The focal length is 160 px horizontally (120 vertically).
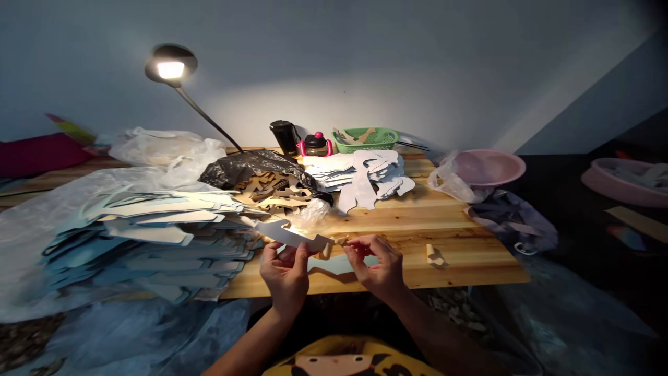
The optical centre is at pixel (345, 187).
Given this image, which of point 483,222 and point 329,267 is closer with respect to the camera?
point 329,267

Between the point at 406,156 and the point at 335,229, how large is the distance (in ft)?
1.917

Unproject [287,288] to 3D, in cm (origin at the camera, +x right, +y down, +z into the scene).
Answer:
(-7.8, 17.9, 22.0)

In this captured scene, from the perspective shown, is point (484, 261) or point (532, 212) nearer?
point (484, 261)

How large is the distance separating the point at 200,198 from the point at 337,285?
0.378 meters

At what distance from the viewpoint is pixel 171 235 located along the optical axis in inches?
11.00

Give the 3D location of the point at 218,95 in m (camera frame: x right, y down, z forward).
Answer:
(-0.495, -0.482, 0.642)

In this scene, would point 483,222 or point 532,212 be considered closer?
point 483,222

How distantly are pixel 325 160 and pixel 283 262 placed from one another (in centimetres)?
45.8

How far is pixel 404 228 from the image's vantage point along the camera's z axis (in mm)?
459

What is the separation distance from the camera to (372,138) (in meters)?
0.802

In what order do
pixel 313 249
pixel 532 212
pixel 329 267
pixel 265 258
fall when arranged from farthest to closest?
pixel 532 212 → pixel 329 267 → pixel 313 249 → pixel 265 258

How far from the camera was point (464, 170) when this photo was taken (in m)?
0.805

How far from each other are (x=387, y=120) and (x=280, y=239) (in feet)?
2.595

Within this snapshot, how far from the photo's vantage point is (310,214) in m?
0.440

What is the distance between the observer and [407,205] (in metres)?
0.535

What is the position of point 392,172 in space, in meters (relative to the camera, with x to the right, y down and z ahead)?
(0.167, -0.073, 0.586)

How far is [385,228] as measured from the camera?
45.8 cm

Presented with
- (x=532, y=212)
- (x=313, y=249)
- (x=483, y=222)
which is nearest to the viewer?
(x=313, y=249)

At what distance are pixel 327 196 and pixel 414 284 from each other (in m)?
0.325

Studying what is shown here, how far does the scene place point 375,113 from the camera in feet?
2.411

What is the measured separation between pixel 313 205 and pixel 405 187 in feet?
0.990

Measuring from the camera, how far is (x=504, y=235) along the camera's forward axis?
54.2 cm
